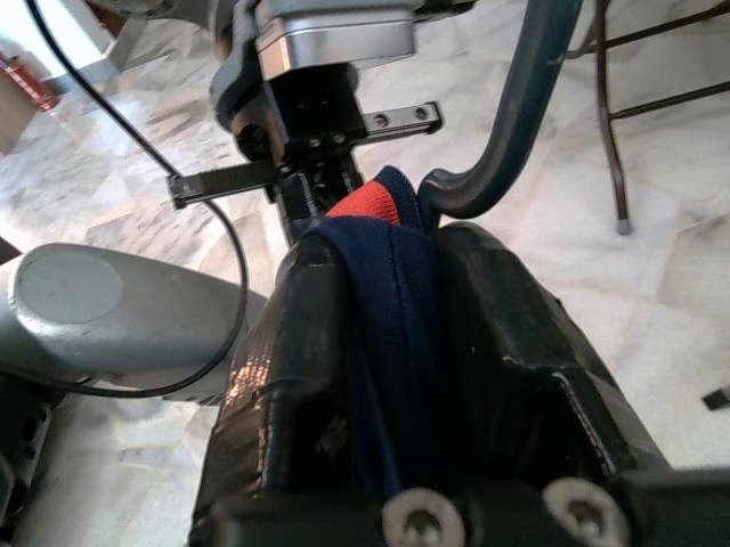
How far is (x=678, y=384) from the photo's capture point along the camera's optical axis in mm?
744

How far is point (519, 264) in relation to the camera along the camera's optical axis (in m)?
0.082

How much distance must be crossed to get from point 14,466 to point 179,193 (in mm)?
154

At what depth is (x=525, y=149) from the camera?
0.234ft

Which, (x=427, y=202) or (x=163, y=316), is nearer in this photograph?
(x=427, y=202)

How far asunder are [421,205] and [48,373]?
9.61 inches

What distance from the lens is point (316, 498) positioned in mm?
61

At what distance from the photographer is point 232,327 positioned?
29.5 centimetres

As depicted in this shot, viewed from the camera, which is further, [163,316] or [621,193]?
[621,193]

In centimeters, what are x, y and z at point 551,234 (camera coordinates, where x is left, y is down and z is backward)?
(-39.3, -7.0, -95.8)

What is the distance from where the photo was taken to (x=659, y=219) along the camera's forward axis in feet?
2.981

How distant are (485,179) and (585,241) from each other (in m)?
0.955

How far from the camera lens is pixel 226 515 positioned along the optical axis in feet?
0.190

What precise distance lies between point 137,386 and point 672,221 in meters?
0.988

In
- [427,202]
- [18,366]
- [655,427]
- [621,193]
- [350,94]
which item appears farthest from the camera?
[621,193]

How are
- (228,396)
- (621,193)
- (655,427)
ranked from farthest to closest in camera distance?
(621,193), (655,427), (228,396)

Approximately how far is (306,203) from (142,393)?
17.1cm

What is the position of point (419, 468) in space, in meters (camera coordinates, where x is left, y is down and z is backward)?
(-0.010, 0.035, -0.080)

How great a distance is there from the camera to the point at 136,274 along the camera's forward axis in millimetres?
269

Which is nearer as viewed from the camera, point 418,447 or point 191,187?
point 418,447

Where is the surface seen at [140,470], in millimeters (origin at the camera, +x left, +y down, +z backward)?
(465, 423, -948)

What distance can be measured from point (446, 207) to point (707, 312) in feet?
3.043

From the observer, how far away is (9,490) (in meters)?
0.207
